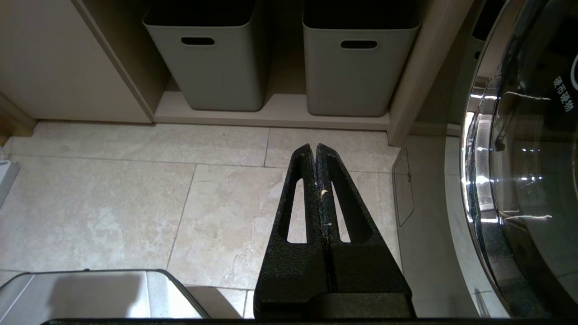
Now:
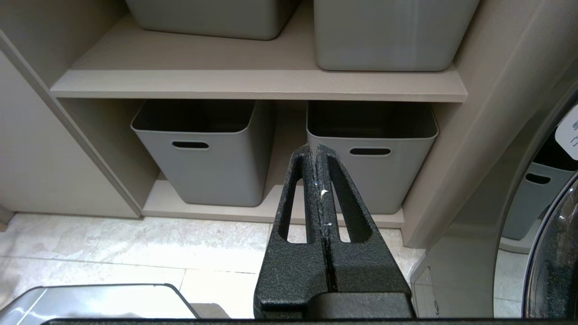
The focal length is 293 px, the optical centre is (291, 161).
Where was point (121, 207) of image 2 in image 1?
[135, 112]
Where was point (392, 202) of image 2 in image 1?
[379, 104]
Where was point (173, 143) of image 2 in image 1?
[182, 40]
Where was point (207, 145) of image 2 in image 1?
[213, 41]
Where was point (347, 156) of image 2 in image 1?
[339, 51]
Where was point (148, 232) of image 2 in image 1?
[161, 136]
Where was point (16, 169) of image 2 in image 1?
[39, 69]
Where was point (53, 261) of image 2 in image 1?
[79, 159]
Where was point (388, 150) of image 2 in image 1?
[375, 43]
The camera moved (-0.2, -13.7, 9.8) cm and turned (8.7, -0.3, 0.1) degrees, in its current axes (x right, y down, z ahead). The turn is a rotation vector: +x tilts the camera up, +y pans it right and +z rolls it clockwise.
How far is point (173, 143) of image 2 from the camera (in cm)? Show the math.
In image 1: (182, 40)
Lens distortion: small
Corrected for the turn = (182, 40) rotated by (-8.7, 0.3, -0.1) degrees = (189, 90)
Parallax in y = 90 − 143 = -53 px
Pixels from centre = 90 − 161 = -71 px
Depth = (focal length × move down − pixels from centre × move ahead) ÷ parallax = (293 × (-13.7) − (-71) × 9.8) ÷ (-53) = (-4014.1 − (-695.8)) ÷ (-53) = -3318.3 ÷ (-53) = 62.6 cm
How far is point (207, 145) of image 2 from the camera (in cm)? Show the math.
In image 1: (213, 41)
Lens distortion: small
Corrected for the turn = (213, 41) rotated by (-8.7, 0.3, -0.1) degrees = (218, 91)
Parallax in y = 91 − 145 = -54 px
Pixels from centre = 91 − 161 = -70 px
Depth = (focal length × move down − pixels from centre × move ahead) ÷ parallax = (293 × (-13.7) − (-70) × 9.8) ÷ (-54) = (-4014.1 − (-686)) ÷ (-54) = -3328.1 ÷ (-54) = 61.6 cm
